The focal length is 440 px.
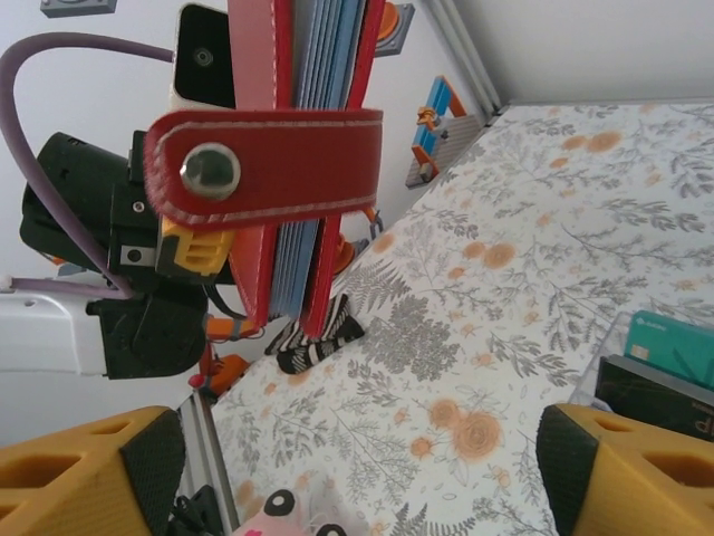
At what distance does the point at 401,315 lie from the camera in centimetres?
56.3

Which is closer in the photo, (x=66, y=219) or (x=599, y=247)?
(x=66, y=219)

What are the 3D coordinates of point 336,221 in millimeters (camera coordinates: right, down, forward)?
(-5, -11, 107)

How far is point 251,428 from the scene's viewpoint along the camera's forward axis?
1.936 ft

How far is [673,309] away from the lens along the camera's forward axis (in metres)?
0.364

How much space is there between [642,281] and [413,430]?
25.6 cm

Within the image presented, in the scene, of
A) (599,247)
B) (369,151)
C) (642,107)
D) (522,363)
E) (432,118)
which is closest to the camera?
(369,151)

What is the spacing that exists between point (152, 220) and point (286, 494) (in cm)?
31.3

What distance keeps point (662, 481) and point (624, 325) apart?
0.987ft

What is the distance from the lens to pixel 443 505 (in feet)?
1.213

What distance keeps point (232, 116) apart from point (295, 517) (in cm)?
40.4

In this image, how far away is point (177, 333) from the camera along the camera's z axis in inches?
11.60

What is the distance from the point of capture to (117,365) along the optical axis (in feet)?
0.962

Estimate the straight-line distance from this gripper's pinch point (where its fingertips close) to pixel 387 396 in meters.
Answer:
0.410

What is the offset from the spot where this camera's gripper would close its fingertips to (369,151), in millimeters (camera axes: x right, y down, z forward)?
(2, -60, 4)

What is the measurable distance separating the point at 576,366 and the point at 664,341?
100 mm

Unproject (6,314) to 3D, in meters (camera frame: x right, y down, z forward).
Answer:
(-0.219, 0.029, 0.271)

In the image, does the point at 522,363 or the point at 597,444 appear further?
the point at 522,363

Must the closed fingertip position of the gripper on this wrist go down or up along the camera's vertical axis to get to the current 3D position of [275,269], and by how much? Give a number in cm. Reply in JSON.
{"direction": "up", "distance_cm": 3.3}

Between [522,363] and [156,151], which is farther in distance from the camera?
[522,363]

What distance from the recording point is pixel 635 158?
50.2 centimetres

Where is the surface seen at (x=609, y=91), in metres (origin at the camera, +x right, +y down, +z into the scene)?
(0.379, -0.265, 0.657)

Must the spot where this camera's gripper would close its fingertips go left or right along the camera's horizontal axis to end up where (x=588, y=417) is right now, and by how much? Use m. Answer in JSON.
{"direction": "right", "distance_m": 0.043}

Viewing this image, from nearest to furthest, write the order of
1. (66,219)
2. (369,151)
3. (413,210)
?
(369,151) < (66,219) < (413,210)

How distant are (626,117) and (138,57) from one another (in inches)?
25.14

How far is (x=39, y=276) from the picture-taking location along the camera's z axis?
1.813 ft

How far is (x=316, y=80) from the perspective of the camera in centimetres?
10.0
